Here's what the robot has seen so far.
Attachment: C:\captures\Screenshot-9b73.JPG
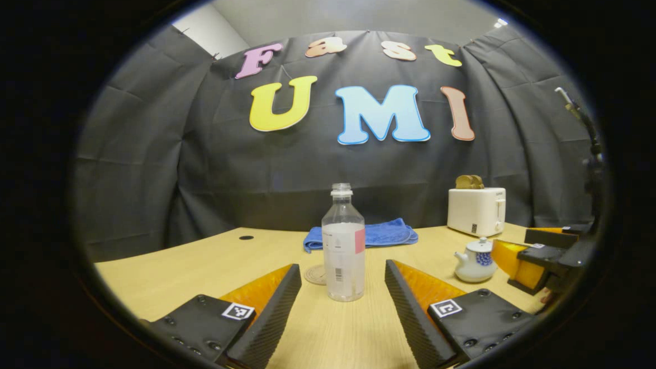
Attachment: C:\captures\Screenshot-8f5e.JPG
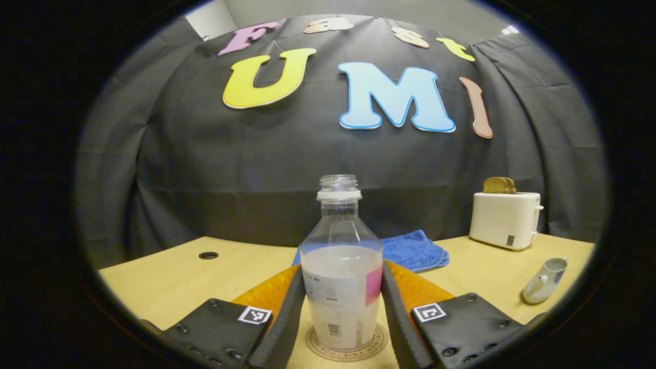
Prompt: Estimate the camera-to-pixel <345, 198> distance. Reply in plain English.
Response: 11.5 centimeters, roughly.

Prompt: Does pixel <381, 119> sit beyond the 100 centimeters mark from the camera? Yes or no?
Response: No.

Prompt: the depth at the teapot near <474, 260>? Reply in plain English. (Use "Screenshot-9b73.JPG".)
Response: Close to 19.8 centimeters.

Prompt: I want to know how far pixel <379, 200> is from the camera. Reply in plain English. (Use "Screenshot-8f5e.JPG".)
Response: Maybe 48.6 centimeters.

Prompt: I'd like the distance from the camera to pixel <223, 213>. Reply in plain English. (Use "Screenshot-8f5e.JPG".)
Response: It's roughly 52.0 centimeters from the lens.

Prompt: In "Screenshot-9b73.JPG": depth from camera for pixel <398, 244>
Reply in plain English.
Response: I'd say 50.2 centimeters.

